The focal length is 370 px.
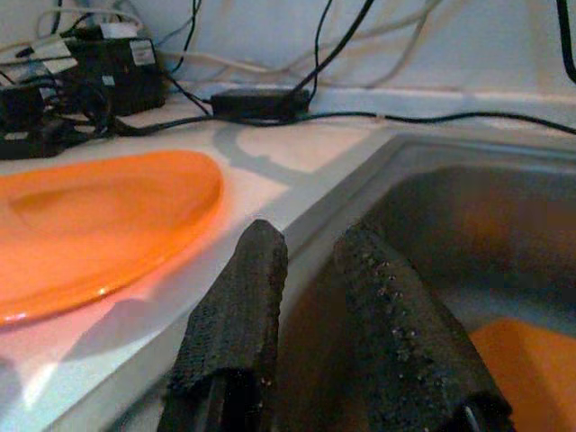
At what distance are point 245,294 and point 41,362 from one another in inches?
5.28

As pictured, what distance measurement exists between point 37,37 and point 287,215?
2.059 ft

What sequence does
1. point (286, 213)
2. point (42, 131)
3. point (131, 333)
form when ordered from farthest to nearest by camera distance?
point (42, 131) → point (286, 213) → point (131, 333)

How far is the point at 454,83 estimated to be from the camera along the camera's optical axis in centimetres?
40.0

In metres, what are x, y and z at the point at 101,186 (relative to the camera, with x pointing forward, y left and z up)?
(0.287, 0.148, 0.021)

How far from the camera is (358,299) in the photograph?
3.06 inches

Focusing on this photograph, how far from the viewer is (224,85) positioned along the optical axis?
553 mm

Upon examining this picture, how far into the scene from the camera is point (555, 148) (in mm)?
320

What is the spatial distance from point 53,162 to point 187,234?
267 mm

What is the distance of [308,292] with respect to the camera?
0.622 feet

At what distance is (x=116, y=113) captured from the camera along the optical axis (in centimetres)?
53.7

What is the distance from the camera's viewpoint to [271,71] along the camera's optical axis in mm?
497

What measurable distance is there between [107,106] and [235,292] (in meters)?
0.45

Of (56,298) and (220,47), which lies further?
(220,47)

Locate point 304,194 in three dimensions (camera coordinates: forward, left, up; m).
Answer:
(0.280, -0.014, 0.014)

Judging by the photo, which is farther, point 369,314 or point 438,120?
point 438,120

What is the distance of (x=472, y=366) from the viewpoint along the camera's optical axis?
0.188 feet

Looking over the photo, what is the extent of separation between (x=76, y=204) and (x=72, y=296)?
0.370ft

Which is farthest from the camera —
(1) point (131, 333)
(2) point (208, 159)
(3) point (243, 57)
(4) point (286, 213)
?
(3) point (243, 57)

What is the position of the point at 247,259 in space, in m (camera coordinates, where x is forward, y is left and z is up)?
(0.080, 0.009, -0.010)

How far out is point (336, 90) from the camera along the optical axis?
468 millimetres

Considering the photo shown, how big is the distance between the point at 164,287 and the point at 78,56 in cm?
49.7

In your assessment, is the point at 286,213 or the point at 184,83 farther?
the point at 184,83
